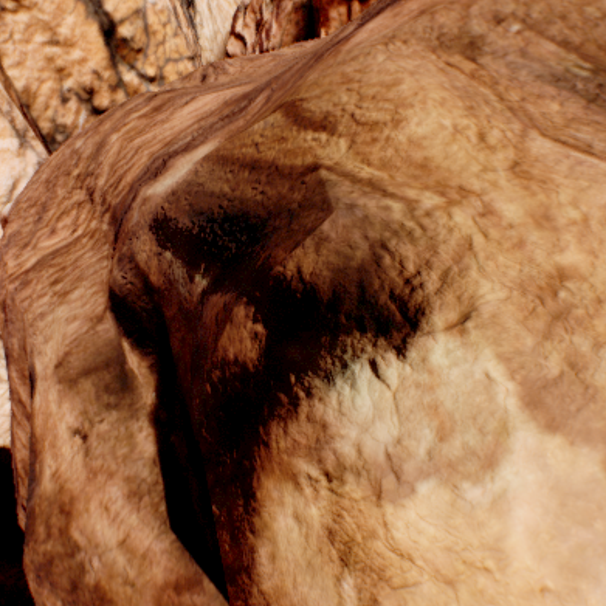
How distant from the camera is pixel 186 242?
12.3 feet

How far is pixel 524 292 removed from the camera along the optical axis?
2.01 metres

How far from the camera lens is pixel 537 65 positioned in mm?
3575

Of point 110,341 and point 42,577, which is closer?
point 42,577

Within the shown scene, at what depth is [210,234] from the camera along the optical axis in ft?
11.7

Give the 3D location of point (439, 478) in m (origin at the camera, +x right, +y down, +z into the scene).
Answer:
(0.41, 0.54, 1.71)

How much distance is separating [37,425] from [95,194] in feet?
10.5

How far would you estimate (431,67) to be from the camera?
329cm

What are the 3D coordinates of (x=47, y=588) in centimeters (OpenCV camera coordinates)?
(-229, 251, 438)

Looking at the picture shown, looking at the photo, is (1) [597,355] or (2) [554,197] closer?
(1) [597,355]

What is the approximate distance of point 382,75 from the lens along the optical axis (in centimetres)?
314

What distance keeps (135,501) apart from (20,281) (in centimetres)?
385

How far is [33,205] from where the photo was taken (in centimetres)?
753

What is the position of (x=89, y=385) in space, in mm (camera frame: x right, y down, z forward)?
(-2311, 871, 5147)

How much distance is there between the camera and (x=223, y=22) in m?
36.3

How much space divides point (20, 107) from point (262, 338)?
26.5 meters

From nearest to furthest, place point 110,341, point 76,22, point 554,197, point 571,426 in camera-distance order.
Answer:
1. point 571,426
2. point 554,197
3. point 110,341
4. point 76,22

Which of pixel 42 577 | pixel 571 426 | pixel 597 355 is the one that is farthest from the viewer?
pixel 42 577

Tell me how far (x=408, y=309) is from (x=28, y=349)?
5.68 m

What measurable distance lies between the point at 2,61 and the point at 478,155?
26.8 meters

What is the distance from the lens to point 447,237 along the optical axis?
209 centimetres

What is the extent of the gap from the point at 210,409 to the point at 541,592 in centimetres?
138

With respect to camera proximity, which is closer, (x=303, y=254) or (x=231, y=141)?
(x=303, y=254)
